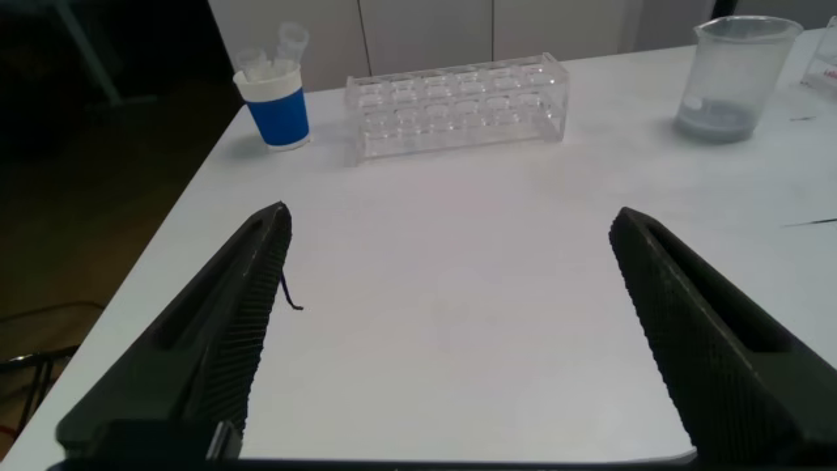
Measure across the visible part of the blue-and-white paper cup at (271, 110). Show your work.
True span ~ 8.5 cm
Edges: (267, 80), (278, 150)
Span in the image = sqrt((278 - 267)**2 + (150 - 80)**2) = 71 px
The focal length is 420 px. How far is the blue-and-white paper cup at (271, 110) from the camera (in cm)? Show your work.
Depth = focal length * true span / span in the image = 420 * 8.5 / 71 = 50.3 cm
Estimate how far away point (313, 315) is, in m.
0.32
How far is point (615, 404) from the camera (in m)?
0.24
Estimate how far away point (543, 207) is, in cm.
38.8
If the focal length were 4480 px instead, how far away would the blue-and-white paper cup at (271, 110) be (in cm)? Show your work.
Depth = focal length * true span / span in the image = 4480 * 8.5 / 71 = 536.3 cm
